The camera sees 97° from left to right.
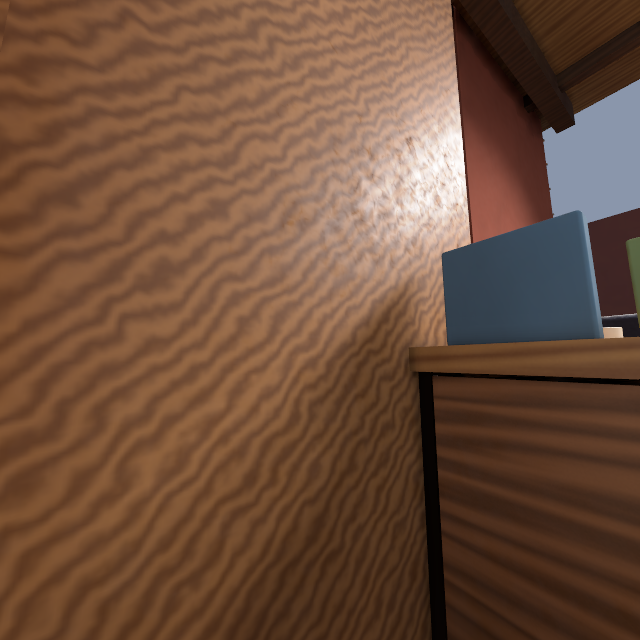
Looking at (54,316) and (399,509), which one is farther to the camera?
(399,509)

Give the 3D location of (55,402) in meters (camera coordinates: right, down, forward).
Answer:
(-0.312, 0.097, 0.332)

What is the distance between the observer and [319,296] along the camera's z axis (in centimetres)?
57.5

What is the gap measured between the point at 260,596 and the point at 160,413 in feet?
1.089

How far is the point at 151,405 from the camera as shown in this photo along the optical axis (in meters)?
0.386

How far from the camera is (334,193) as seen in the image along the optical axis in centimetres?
63.3

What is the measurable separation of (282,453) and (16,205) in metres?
0.495

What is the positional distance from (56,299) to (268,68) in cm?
57.6

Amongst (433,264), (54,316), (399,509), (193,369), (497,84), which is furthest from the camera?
(497,84)

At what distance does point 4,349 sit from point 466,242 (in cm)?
111.7

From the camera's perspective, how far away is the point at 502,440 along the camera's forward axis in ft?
1.796

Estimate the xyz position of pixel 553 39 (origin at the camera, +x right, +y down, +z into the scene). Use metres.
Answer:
(1.805, -2.169, 2.172)

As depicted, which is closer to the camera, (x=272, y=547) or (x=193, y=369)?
(x=193, y=369)

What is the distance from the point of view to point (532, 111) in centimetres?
276.9

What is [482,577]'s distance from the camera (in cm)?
55.7

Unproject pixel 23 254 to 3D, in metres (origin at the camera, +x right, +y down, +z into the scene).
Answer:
(-0.349, -0.077, 0.331)

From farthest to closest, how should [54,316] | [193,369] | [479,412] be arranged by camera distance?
[479,412]
[193,369]
[54,316]

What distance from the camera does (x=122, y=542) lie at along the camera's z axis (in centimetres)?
35.1

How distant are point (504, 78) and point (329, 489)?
3408 millimetres

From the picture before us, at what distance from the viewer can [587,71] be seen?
2.295 metres

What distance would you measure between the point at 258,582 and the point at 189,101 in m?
0.784

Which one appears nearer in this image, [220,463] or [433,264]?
[220,463]

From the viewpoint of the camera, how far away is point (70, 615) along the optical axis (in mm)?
318
